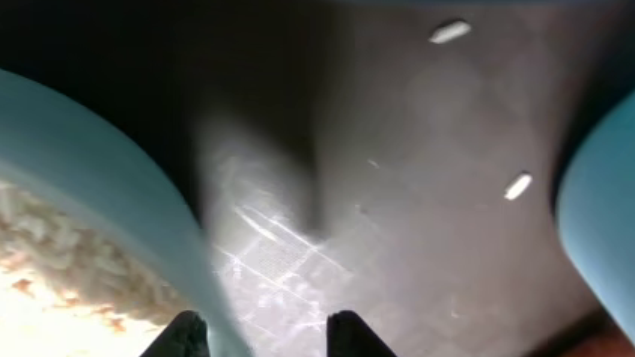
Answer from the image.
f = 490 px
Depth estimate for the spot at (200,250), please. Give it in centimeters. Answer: 10.1
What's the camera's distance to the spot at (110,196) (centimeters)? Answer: 8.5
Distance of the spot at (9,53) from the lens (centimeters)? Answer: 7.8
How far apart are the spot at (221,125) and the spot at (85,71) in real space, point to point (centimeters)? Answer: 2.7
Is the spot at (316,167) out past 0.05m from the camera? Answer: yes
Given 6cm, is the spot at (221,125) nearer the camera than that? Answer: no
